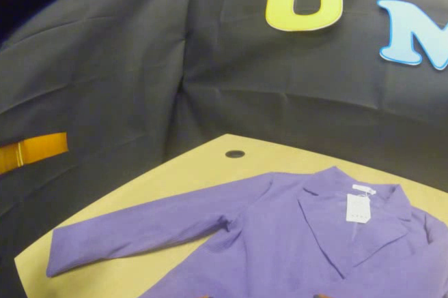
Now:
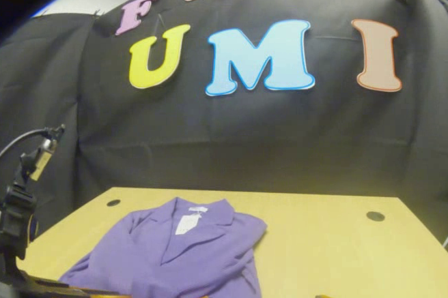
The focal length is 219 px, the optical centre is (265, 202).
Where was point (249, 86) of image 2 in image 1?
[437, 65]
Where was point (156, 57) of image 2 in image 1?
[306, 3]
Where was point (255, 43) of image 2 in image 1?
[439, 26]
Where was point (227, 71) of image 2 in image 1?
[408, 40]
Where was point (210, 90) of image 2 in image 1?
[386, 53]
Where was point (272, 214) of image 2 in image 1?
[443, 216]
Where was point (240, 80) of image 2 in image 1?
[426, 55]
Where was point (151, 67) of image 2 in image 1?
[299, 11]
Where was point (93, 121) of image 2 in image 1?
[209, 57]
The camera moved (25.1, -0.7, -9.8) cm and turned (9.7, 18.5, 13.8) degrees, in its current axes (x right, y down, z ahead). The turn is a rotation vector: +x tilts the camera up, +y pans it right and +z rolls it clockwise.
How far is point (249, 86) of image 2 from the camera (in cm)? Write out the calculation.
In image 1: (437, 65)
Lens distortion: too large to triangulate
Estimated depth ≈ 58.4 cm
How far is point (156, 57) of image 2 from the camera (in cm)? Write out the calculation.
In image 1: (306, 3)
Lens distortion: too large to triangulate
Estimated depth ≈ 58.3 cm
